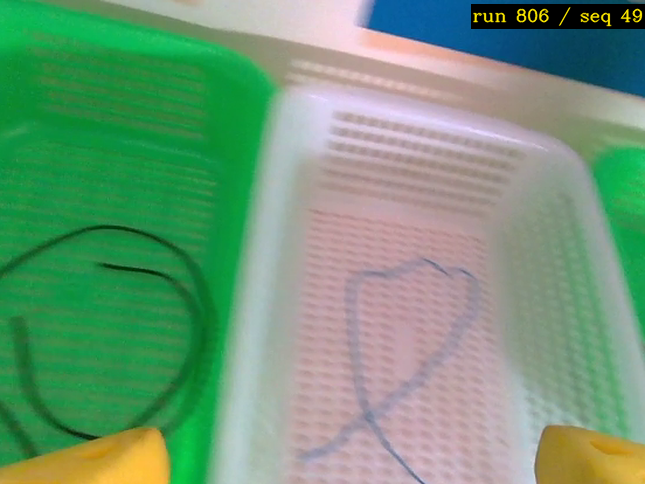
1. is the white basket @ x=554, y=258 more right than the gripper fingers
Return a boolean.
True
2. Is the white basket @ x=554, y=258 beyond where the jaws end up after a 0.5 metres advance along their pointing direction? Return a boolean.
False
